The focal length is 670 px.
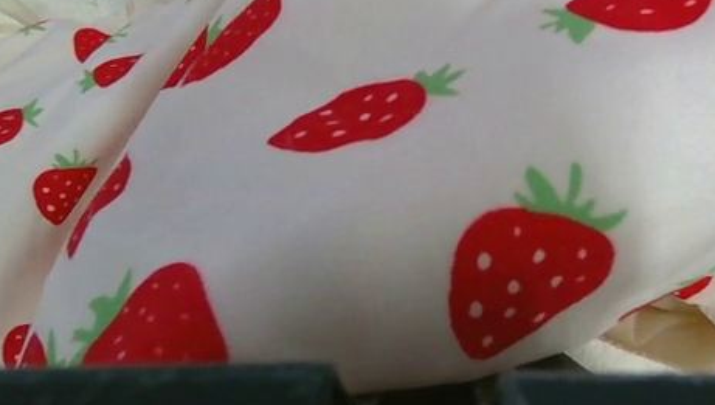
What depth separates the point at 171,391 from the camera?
3.5cm

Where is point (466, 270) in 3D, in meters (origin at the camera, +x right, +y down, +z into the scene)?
(0.014, 0.009, 0.083)

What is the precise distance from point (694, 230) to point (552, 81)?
0.095ft

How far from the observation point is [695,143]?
86 mm

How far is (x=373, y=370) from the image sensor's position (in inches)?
3.08

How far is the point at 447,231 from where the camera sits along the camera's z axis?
0.086 m

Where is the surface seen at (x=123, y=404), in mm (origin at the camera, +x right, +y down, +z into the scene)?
(-11, 10, 35)

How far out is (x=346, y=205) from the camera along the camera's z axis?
0.301 ft

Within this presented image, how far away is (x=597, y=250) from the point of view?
8.5 centimetres

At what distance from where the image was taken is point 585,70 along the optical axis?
0.093 m

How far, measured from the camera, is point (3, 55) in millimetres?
210

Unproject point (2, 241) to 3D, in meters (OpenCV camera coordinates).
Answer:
(-0.089, 0.009, 0.182)

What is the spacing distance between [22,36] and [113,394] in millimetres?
206

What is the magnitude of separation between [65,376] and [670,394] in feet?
0.099

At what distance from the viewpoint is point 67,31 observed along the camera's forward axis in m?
0.212
